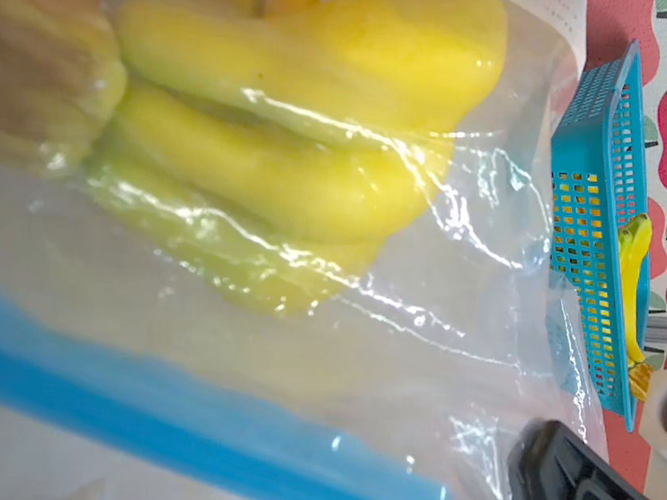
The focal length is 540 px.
please estimate depth for point x=664, y=45
In millimeters, please. 551
distance point x=589, y=131 and point x=664, y=45
In millimeters, please. 265
Work out how far point x=571, y=178 is from the camera's viewpoint. In millimeters, please. 431
What's the camera's distance to point x=603, y=370 (millimeters)? 507
Guess how far point x=589, y=207 is from the lens. In millimeters, please. 430
Let me know the depth of point x=589, y=131. In millimeters, please. 405
How far is point x=618, y=39 from me, looking through this camera (millimeters)? 574
I want to know how far point x=636, y=22 is from the camera. In millimeters, please. 551
